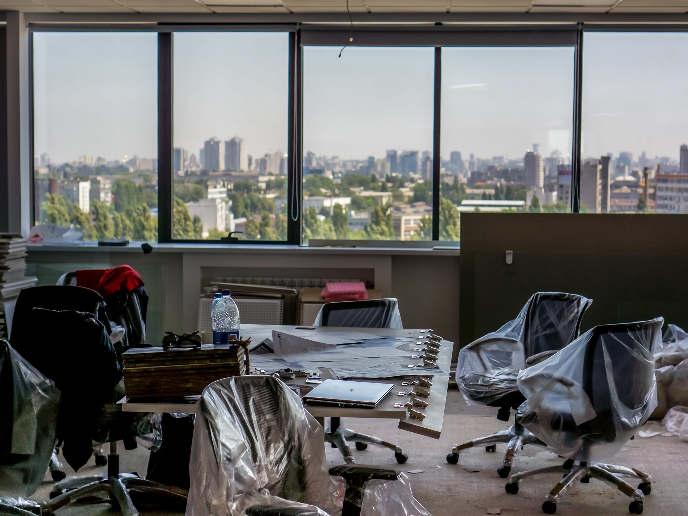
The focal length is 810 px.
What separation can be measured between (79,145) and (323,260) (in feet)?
7.70

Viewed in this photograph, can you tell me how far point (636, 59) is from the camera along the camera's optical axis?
657 cm

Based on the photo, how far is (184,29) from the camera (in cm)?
665

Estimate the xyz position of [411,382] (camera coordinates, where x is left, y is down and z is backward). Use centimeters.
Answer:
(-28, 51, -330)

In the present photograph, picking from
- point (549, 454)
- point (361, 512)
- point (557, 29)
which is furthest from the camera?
point (557, 29)

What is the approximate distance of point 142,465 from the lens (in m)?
4.39

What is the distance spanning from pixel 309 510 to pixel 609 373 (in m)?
1.81

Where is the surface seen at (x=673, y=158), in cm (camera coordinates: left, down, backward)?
(-269, -81, -662)

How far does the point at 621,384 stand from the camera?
11.7 feet

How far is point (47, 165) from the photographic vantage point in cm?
698

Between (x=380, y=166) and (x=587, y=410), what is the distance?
3.60 metres

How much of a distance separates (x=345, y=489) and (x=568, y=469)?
184 centimetres

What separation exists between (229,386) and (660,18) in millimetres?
5327

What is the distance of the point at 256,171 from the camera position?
22.4ft

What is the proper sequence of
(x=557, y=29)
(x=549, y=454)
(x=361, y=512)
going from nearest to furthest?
(x=361, y=512) → (x=549, y=454) → (x=557, y=29)

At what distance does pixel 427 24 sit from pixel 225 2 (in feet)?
5.30

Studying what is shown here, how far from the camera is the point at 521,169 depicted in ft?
21.9

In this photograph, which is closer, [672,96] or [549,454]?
[549,454]

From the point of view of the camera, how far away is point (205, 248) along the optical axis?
6.54 metres

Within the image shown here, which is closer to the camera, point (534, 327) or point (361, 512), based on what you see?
point (361, 512)

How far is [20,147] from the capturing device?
672cm

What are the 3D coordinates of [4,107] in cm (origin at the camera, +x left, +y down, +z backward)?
(282, -125, -677)

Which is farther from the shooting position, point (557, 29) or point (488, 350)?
point (557, 29)
